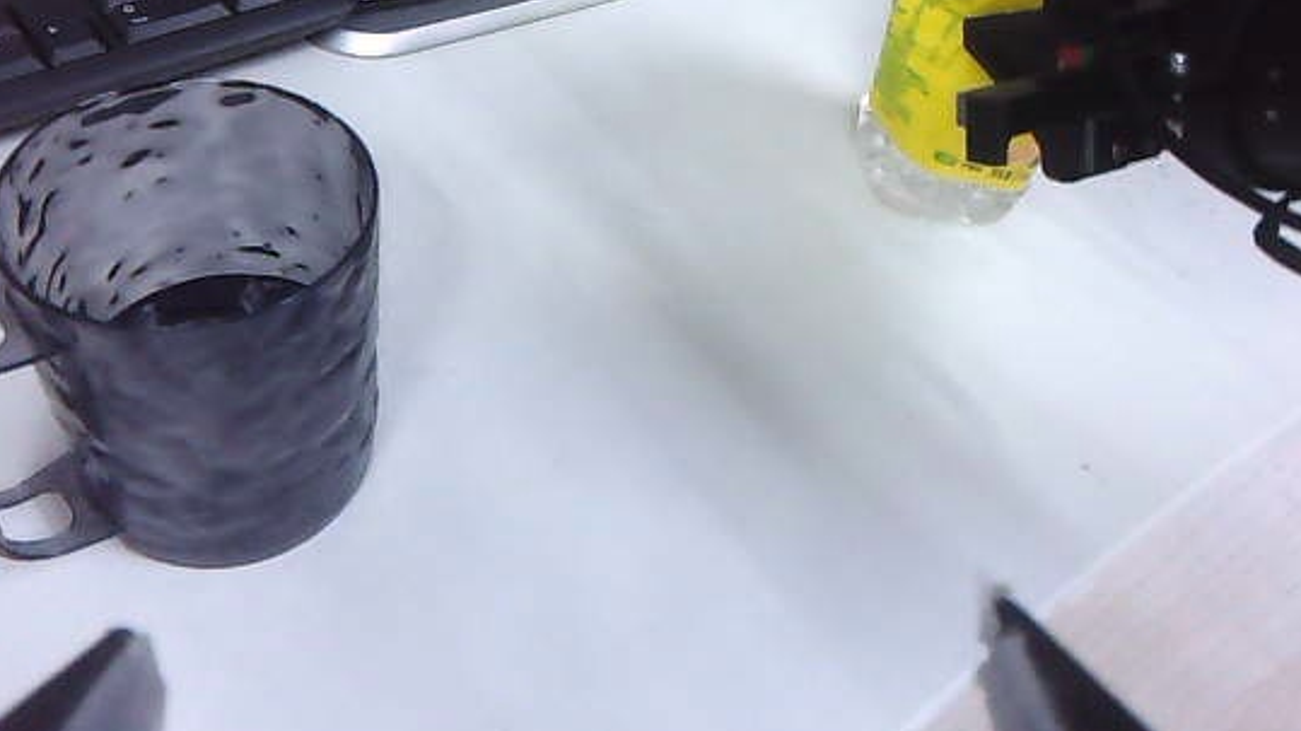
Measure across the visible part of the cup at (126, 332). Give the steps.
Real size ~ 10.7 cm
Opposite edges: (124, 538), (130, 94)
Size in the image = sqrt((130 - 124)**2 + (538 - 94)**2) = 444 px
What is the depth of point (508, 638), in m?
0.275
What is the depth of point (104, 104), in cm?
25.0
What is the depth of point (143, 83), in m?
0.376
